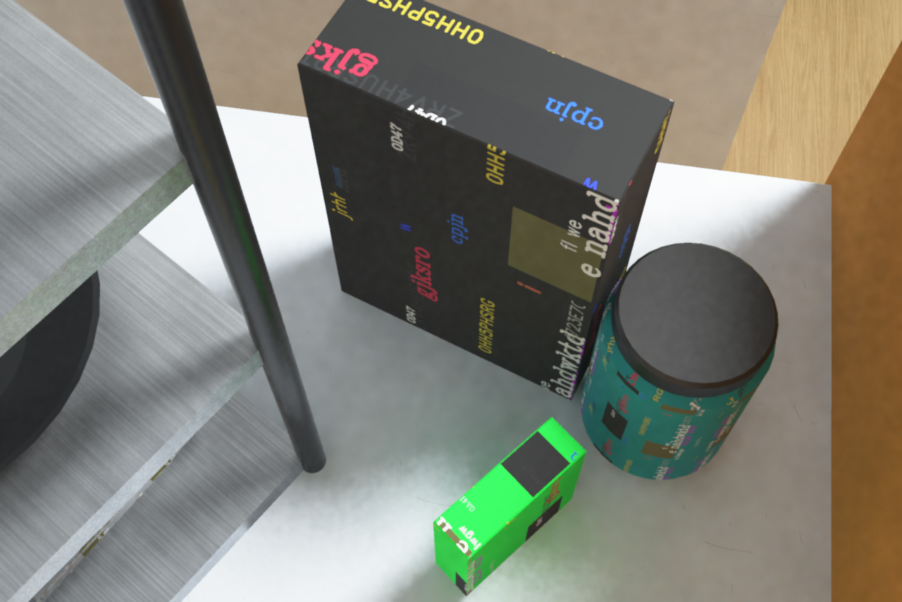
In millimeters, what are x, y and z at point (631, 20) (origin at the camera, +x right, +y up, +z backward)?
(181, 282, -1109)

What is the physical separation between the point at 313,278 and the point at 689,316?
253 millimetres

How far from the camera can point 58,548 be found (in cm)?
43.9

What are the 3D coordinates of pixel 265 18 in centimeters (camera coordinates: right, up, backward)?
(-20.1, 30.6, -119.6)

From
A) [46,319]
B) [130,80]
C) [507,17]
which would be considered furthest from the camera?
[130,80]

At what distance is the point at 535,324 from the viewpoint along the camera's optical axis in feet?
1.902

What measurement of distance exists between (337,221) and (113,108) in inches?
9.57

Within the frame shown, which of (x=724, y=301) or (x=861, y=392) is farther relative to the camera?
(x=861, y=392)

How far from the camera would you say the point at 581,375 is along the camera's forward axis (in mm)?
631

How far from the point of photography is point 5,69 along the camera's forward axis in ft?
1.195

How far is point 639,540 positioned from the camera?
0.602m

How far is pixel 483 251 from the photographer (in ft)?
1.776

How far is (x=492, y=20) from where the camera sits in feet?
3.745

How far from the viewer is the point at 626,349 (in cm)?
51.5

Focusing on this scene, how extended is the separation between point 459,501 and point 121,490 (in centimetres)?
16.1

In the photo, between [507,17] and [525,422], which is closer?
[525,422]

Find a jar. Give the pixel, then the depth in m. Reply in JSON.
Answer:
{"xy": [677, 359], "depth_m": 0.509}

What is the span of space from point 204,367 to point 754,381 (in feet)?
0.834
